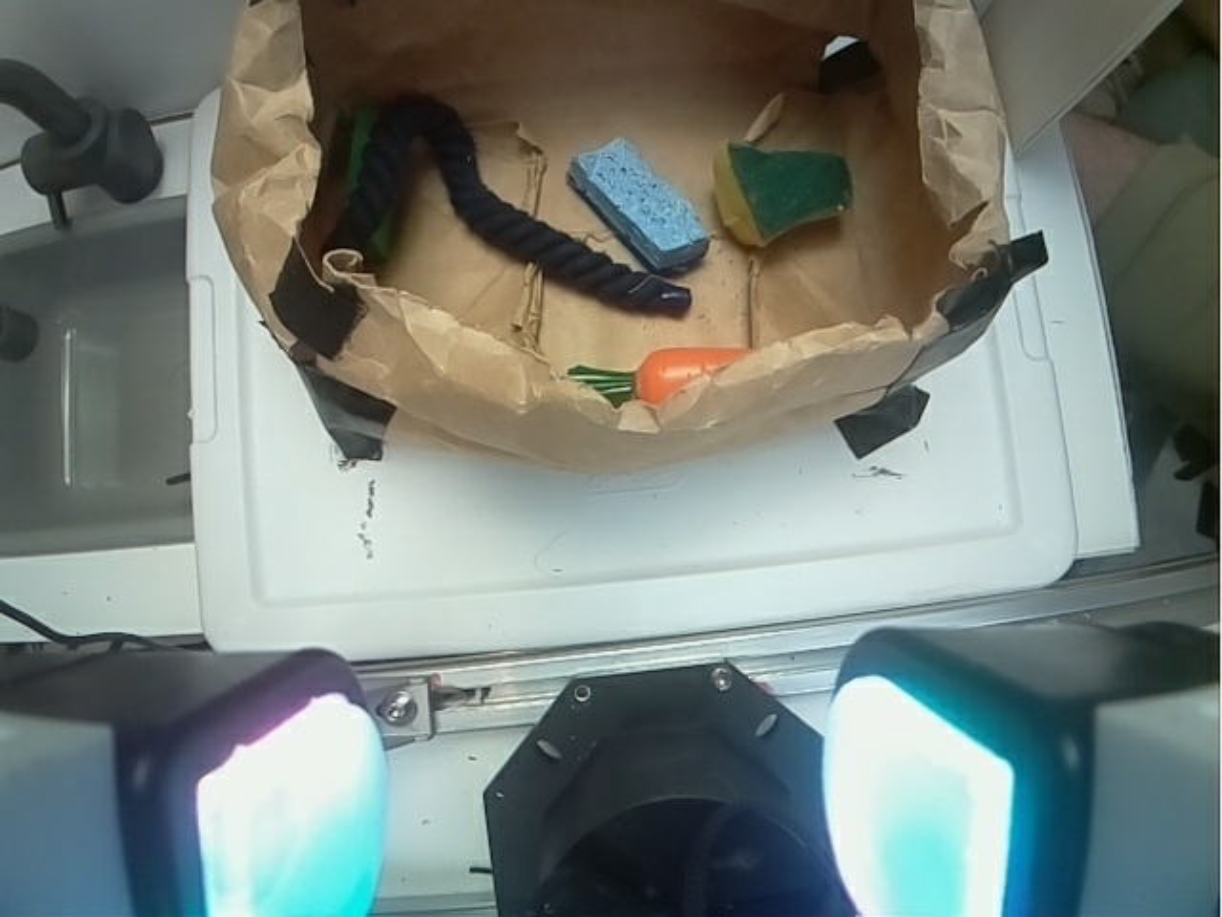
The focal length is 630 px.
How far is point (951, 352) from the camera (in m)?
0.19
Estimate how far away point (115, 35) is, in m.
0.27
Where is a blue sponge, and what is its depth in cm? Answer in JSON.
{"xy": [638, 205], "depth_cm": 28.2}
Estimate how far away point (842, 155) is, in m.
0.29
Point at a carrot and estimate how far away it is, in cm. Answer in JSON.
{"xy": [673, 367], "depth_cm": 27.4}
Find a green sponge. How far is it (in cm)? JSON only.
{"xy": [770, 191], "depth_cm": 26.4}
